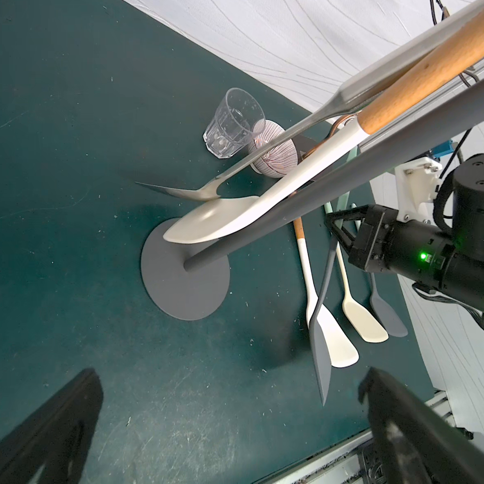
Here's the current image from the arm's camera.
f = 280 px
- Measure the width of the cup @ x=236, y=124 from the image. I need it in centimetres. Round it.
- 7 cm
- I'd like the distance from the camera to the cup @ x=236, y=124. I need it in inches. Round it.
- 17 in
